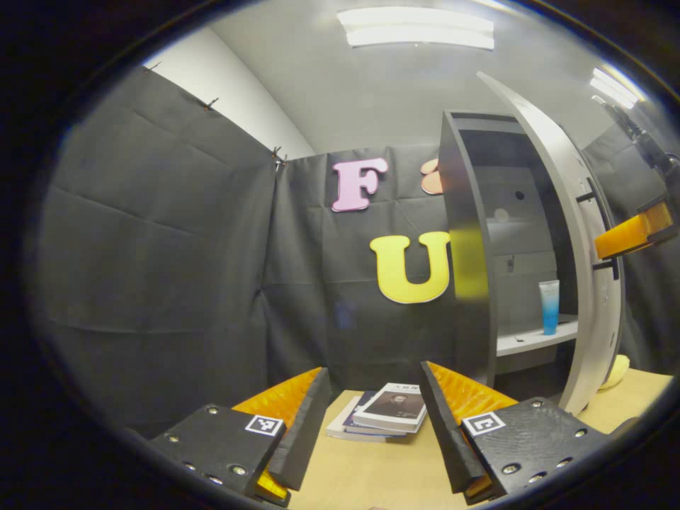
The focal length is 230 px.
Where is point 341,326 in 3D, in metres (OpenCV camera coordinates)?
(0.001, 0.345, 0.925)

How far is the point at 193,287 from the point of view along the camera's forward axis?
0.667 metres

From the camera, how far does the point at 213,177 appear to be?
79.4 centimetres

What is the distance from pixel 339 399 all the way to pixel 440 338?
51.7 cm

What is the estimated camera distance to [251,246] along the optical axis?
98.7 cm

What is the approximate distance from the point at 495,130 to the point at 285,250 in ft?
3.260

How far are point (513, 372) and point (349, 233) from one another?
93.6 cm

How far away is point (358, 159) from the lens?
1175 millimetres

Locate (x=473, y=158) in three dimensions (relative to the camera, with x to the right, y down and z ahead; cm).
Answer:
(45.6, -39.5, 62.6)

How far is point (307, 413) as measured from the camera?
0.285 feet

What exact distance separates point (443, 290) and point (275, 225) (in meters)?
0.858

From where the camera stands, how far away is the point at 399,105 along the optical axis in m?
1.845

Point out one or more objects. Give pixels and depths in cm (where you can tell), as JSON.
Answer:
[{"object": "slim blue-and-white tube", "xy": [549, 306], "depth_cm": 32.3}, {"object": "white shelf", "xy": [533, 341], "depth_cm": 30.4}, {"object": "dark grey cabinet", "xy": [466, 248], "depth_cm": 49.1}, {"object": "pale wooden tabletop", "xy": [382, 474]}]

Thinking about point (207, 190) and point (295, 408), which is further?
point (207, 190)

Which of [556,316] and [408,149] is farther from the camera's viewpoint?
[408,149]

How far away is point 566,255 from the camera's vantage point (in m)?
0.449

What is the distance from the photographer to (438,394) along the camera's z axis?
0.296ft

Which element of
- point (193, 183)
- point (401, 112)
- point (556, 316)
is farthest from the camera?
point (401, 112)
